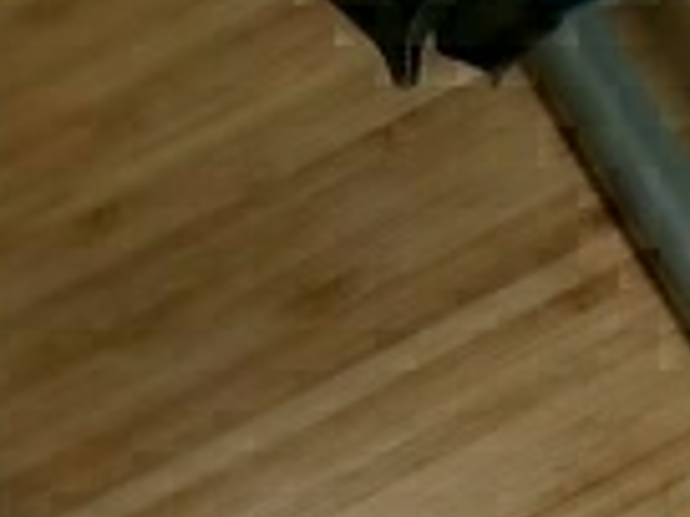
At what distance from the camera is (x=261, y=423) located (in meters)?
0.375

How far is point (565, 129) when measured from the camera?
1.323 feet

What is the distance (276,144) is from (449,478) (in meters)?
0.093

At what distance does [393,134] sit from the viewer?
15.73 inches

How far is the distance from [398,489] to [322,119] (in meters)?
0.095

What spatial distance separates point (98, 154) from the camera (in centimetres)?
39.2

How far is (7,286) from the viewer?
0.379 m

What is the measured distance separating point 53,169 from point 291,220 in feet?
0.201

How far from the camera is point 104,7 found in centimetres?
40.5

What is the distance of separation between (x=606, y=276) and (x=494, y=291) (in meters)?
0.027

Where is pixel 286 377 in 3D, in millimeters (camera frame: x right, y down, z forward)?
(-14, 29, 379)

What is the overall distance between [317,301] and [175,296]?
3.5cm

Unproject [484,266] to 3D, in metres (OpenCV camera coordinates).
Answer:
(0.034, 0.002, 0.391)

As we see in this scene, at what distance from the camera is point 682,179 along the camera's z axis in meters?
0.387

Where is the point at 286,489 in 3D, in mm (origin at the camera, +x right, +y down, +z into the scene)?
(-14, 55, 371)

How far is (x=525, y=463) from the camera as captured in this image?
380 millimetres

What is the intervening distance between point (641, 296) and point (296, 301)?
0.273ft

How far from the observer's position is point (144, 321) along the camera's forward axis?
379 millimetres
